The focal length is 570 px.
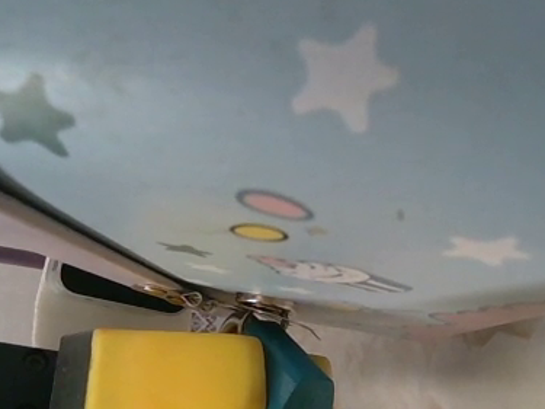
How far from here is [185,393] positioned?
0.106 meters

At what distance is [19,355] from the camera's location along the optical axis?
15.8cm

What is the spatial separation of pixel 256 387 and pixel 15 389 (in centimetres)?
7.9

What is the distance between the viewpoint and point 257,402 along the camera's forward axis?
106 millimetres

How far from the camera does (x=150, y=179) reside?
68 millimetres

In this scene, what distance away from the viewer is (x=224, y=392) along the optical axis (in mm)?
106

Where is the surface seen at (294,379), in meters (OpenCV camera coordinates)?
(0.004, 0.033, 0.105)

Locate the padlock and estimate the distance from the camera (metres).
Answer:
[289,387], 0.104 metres

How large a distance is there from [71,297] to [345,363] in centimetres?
18.9

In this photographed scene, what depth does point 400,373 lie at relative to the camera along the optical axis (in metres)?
0.252

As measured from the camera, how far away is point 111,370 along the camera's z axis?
0.107 meters

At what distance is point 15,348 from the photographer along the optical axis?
6.23 inches

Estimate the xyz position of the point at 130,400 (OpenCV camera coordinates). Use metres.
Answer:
(-0.026, 0.036, 0.105)
